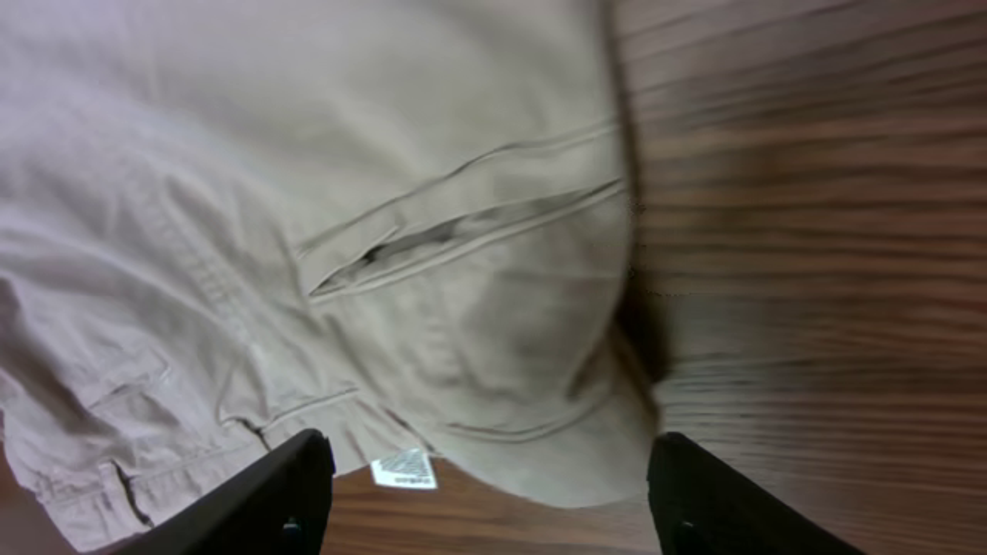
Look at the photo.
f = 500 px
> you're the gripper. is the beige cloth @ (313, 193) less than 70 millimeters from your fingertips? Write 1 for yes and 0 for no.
0
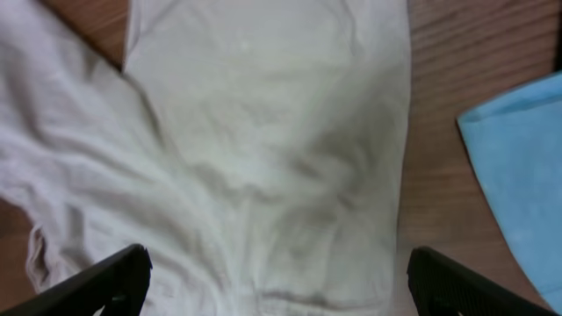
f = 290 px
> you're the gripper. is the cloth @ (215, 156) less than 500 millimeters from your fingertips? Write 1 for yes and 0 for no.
1
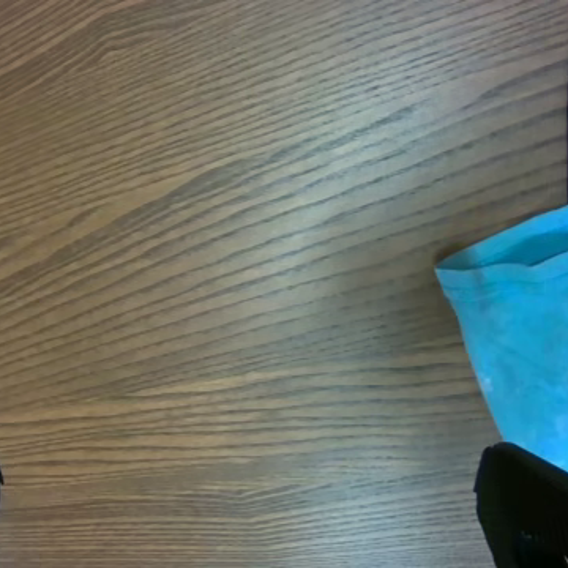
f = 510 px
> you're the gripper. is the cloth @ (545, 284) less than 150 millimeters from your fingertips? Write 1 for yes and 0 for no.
0
